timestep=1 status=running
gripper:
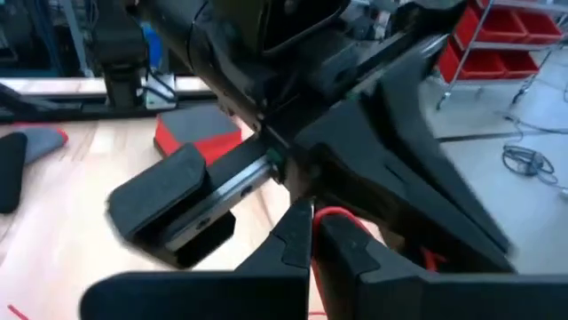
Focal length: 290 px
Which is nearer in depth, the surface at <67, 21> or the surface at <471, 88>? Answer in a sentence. Of the surface at <67, 21> and the surface at <471, 88>, the lower depth value goes to the surface at <67, 21>.
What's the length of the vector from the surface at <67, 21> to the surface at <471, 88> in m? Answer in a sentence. The distance separating the surface at <67, 21> and the surface at <471, 88> is roughly 3.735m.
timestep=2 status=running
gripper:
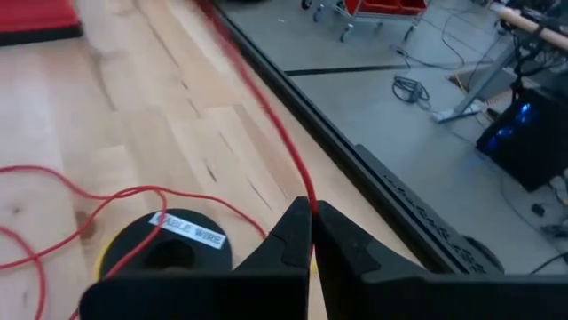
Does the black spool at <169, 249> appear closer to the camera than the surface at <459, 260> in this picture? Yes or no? yes
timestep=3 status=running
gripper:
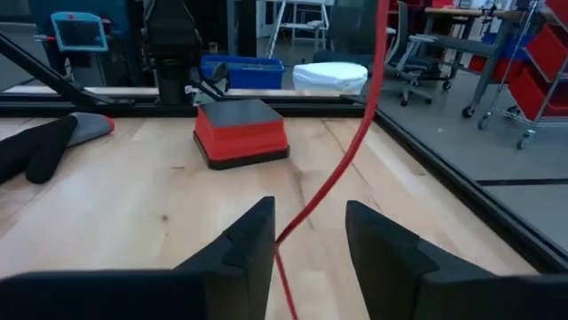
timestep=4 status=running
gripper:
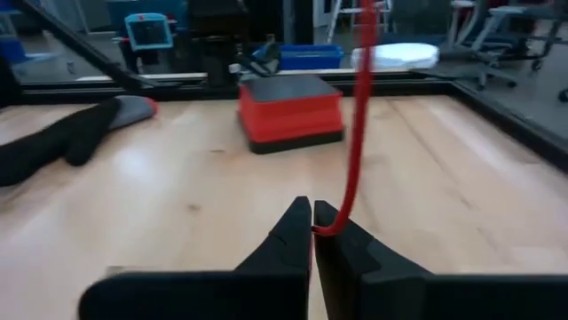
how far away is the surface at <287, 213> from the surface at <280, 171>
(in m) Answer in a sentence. The distance from the surface at <280, 171> to the surface at <287, 213> is 0.186m.
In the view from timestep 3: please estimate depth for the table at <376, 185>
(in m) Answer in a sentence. The range from the camera to the table at <376, 185> is 0.346m.
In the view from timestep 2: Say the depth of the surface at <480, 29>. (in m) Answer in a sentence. The estimated depth of the surface at <480, 29> from the camera is 4.180m.
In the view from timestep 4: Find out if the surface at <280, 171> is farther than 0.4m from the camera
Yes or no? no
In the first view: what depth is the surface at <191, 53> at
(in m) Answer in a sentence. The z-distance from the camera to the surface at <191, 53> is 0.145m.
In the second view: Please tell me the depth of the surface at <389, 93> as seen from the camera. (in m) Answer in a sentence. The distance between the lens and the surface at <389, 93> is 2.215m.
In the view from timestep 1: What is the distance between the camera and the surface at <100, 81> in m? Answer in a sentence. Looking through the camera, the surface at <100, 81> is about 0.586m away.
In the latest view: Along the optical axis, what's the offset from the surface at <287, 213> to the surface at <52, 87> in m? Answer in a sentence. The depth of the surface at <52, 87> minus the depth of the surface at <287, 213> comes out to 0.419m.
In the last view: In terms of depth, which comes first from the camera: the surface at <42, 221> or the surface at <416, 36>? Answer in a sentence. Looking at the surface at <42, 221> and the surface at <416, 36>, the camera sits closer to the surface at <42, 221>.
